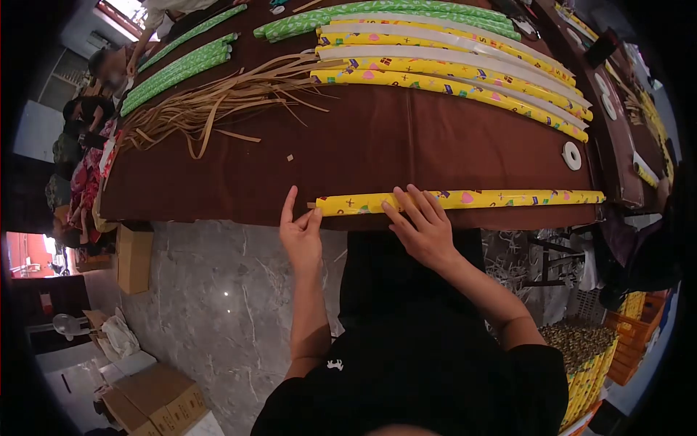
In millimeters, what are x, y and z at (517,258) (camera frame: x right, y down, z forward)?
(983, 229, 1007)

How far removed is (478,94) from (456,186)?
0.657ft

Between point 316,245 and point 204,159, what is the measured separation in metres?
0.346

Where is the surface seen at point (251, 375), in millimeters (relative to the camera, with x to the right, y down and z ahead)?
(-693, 1124, 1193)

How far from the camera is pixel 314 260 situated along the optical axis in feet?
1.080

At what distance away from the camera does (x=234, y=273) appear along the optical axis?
1.249 meters

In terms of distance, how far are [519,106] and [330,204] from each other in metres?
0.443

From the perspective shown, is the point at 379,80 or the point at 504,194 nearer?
the point at 504,194

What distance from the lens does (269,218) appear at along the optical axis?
1.323ft

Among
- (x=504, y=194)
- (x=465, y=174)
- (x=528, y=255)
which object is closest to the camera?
(x=504, y=194)

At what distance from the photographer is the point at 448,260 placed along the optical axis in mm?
336

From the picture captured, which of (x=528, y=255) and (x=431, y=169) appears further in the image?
(x=528, y=255)

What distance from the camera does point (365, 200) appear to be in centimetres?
35.1

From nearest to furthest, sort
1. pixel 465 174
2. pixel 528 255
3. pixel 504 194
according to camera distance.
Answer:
1. pixel 504 194
2. pixel 465 174
3. pixel 528 255

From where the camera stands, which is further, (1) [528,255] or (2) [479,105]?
(1) [528,255]

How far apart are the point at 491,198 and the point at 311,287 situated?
1.097 feet

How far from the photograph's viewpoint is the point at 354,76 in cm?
36.9

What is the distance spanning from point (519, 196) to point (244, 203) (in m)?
0.523

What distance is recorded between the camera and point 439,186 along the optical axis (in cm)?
35.8

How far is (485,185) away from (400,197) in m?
0.174

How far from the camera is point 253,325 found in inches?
47.79

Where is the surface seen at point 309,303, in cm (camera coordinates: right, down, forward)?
(-6.3, 13.7, 34.2)

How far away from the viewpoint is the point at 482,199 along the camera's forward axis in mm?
323
